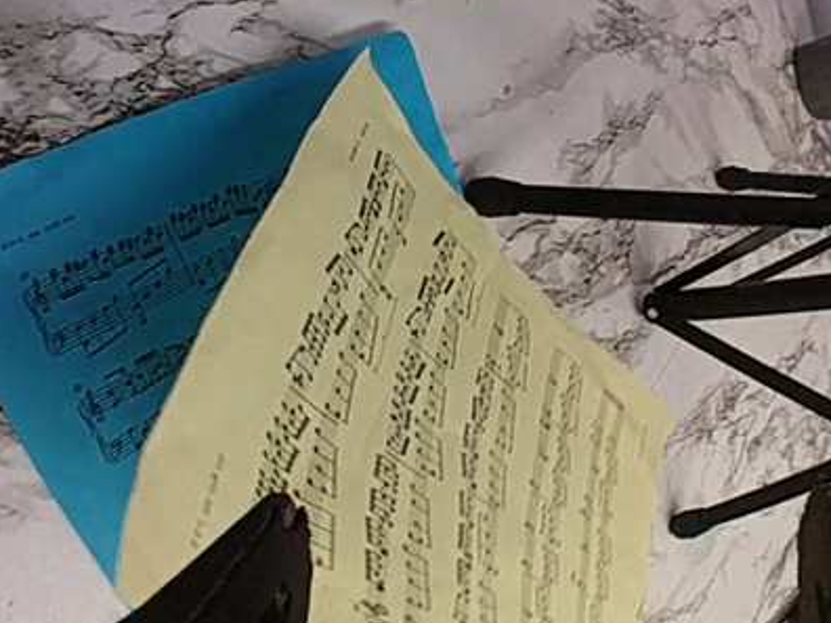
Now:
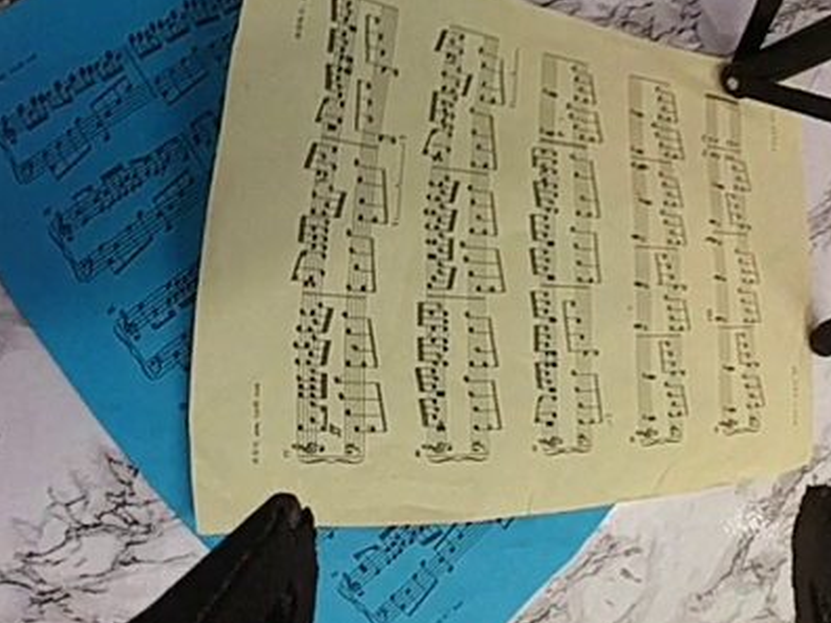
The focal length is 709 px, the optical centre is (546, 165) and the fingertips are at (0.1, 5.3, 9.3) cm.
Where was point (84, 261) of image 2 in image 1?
[114, 442]
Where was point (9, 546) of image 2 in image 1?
out of view
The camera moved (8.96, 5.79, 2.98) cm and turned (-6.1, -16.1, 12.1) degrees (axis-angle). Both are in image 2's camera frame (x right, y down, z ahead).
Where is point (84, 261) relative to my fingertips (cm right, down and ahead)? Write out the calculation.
In image 1: (114, 442)
Lens distortion: significant, but it mostly cancels in the depth
With the camera's turn undone = (114, 442) rotated by (6.1, 16.1, -12.1) degrees = (410, 387)
Parallax in x = 410 − 84 = 326 px
Pixels from centre = 410 − 546 = -136 px
Depth = (focal length × move right − pixels from centre × move ahead) / parallax = (709 × 8.96 − (-136) × 2.98) / 326 = (6352.64 − (-405.28)) / 326 = 6757.92 / 326 = 20.7 cm
Right of the camera ≈ -15.9 cm
Down from the camera ≈ 3.3 cm
Offset = (right, down, depth) − fingertips = (-15.9, 3.3, 20.7) − (0.1, 5.3, 9.3) = (-16.0, -2.0, 11.4) cm
If I closed now, would that point be between the fingertips? no
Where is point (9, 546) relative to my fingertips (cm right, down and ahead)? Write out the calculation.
In image 1: out of view, so can't triangulate
Estimated depth ≈ 16.2 cm
Right of the camera ≈ -17.6 cm
Down from the camera ≈ 12.5 cm
Offset = (right, down, depth) − fingertips = (-17.6, 12.5, 16.2) − (0.1, 5.3, 9.3) = (-17.7, 7.2, 6.9) cm
If I closed now, would that point be between the fingertips? no
